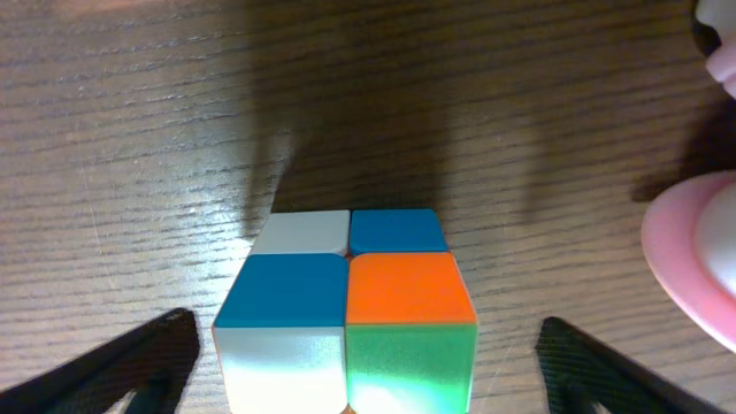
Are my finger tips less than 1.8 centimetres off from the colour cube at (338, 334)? Nope.
